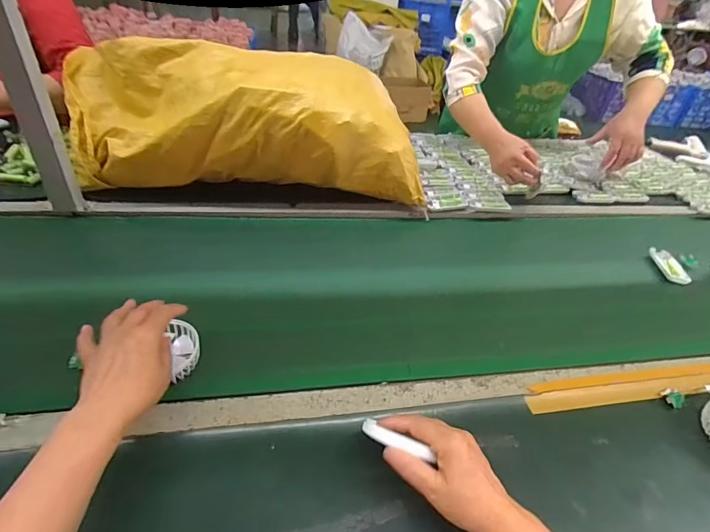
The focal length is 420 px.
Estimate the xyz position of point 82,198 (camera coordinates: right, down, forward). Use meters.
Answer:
(-0.480, -0.120, 0.756)

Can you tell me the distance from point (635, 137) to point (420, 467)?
890mm

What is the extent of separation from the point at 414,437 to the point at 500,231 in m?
0.567

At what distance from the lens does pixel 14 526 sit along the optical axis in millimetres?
281

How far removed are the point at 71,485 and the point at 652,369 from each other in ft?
2.213

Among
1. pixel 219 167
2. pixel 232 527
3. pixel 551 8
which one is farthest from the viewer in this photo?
pixel 551 8

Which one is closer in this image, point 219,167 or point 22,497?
point 22,497

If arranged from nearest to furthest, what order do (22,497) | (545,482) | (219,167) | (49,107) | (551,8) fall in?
(22,497)
(545,482)
(49,107)
(219,167)
(551,8)

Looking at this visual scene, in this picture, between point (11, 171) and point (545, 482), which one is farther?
point (11, 171)

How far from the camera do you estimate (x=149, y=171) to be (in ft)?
2.560

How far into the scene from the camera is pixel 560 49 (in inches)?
37.78

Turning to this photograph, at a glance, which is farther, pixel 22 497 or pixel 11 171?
pixel 11 171

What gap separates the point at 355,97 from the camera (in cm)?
79.6

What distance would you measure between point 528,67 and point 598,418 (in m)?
0.799

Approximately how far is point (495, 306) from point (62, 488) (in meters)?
0.619

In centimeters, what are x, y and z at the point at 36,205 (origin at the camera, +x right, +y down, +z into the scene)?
(-54.0, -10.3, 73.1)

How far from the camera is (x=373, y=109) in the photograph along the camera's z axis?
80.0 centimetres

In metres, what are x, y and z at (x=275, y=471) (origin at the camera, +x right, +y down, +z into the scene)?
(-0.082, 0.214, 0.438)

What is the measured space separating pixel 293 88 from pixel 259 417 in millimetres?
568

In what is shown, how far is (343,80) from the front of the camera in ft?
2.633

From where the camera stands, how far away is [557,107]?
109.2cm

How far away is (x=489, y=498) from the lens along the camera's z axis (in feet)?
1.162

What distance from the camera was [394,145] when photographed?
0.797 meters
